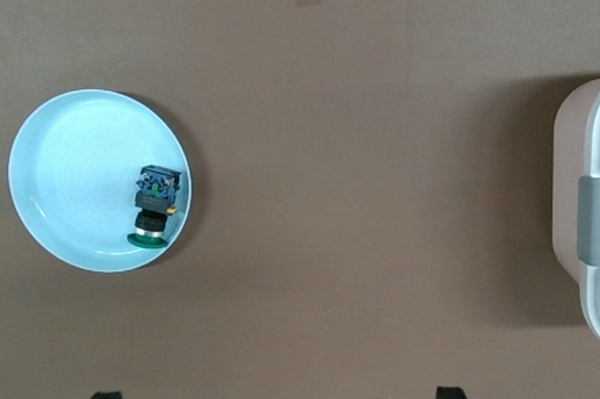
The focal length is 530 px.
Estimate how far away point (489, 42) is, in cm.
49.2
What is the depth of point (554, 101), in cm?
50.0
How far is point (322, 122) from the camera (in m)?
0.516
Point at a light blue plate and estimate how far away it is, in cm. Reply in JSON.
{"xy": [82, 149], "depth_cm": 53.2}
